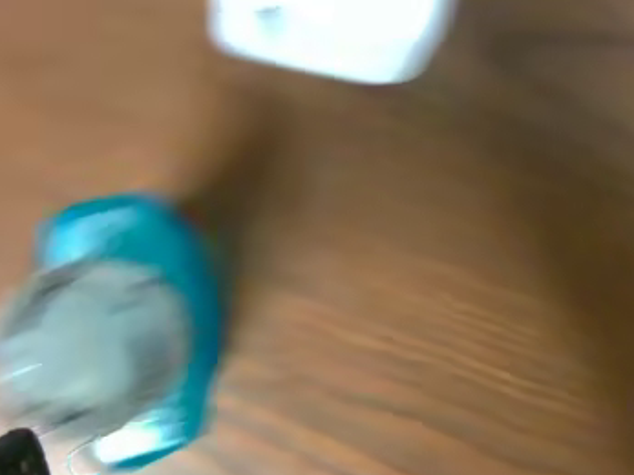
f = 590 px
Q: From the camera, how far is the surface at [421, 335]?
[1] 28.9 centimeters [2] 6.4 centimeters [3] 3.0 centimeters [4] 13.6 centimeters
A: 1
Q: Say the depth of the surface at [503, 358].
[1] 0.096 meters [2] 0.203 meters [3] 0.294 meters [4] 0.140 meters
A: 3
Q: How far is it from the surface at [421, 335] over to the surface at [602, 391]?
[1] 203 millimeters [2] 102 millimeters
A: 2
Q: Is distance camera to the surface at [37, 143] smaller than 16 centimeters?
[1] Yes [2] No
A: 2
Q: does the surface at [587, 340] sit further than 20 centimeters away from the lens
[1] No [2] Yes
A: 2
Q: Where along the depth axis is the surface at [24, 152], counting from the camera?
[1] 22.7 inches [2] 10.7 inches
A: 2
